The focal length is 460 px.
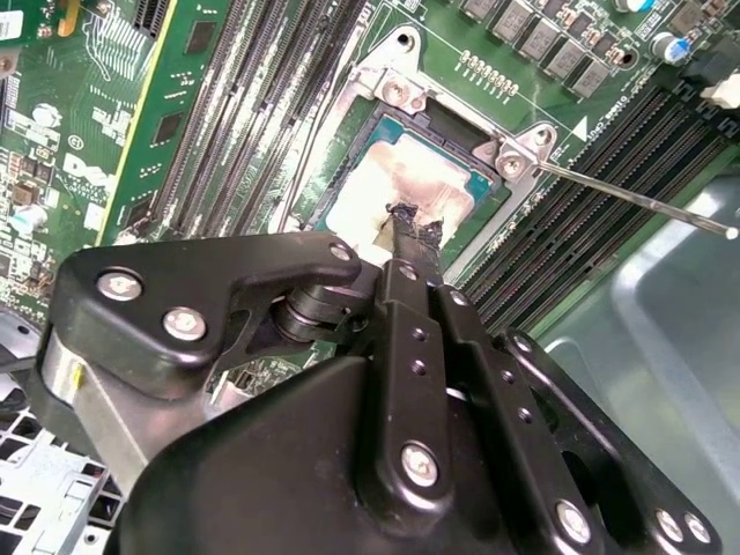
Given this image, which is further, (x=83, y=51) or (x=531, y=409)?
(x=83, y=51)

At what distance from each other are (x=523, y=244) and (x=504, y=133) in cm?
4.4

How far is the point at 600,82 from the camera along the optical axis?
0.138 meters

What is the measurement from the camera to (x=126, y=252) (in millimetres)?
77

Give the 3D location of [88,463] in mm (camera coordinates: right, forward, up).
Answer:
(-149, 241, -100)

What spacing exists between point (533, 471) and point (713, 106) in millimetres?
127

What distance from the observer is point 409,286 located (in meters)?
0.115

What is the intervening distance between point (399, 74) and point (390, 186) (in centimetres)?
3.6

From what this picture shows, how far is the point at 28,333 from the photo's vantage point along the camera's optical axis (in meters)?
0.235

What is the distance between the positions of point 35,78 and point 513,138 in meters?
0.160

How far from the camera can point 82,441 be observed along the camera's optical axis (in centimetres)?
7.7

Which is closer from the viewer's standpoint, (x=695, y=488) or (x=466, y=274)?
(x=695, y=488)

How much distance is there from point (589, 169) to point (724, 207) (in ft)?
0.171

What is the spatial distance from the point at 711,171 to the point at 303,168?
143mm

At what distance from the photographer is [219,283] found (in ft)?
0.270

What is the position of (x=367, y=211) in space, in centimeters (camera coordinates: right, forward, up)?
(0.0, 16.4, 2.3)

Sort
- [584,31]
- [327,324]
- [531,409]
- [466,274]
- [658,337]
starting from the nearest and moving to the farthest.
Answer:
[531,409] < [327,324] < [584,31] < [658,337] < [466,274]

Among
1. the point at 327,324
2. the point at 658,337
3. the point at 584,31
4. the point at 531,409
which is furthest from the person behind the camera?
the point at 658,337

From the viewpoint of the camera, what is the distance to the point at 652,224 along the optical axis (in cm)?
17.3

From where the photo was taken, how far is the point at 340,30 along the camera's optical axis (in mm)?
137

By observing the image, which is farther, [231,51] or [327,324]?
[231,51]

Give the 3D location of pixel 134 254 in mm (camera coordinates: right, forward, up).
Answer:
(-40, 78, 3)

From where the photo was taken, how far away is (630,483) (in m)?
0.086
